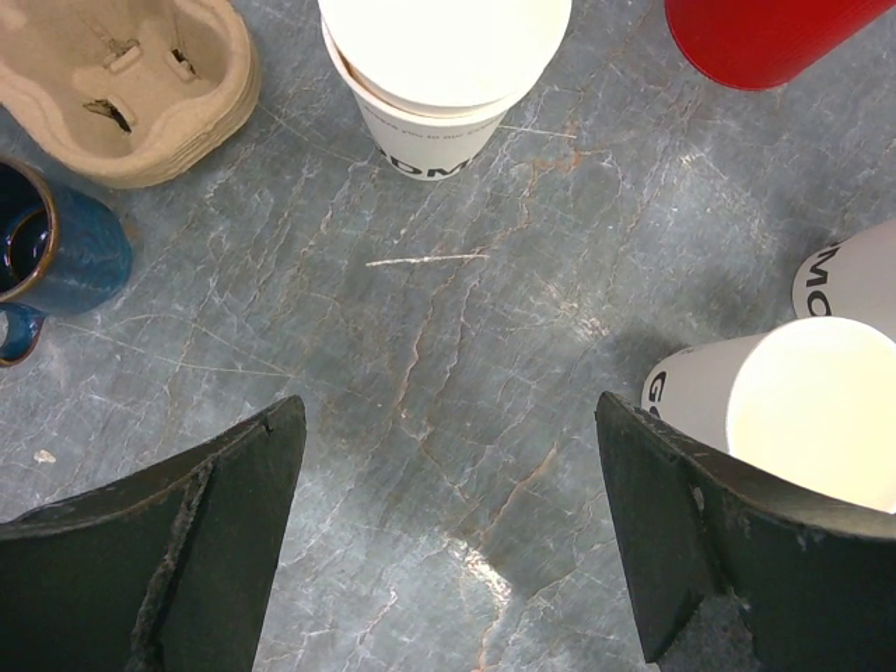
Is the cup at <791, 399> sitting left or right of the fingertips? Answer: Right.
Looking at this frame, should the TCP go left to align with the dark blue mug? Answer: Yes.
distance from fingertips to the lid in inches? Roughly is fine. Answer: 5in.
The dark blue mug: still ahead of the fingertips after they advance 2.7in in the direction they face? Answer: Yes.
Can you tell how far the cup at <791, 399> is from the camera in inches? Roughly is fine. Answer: 8in.
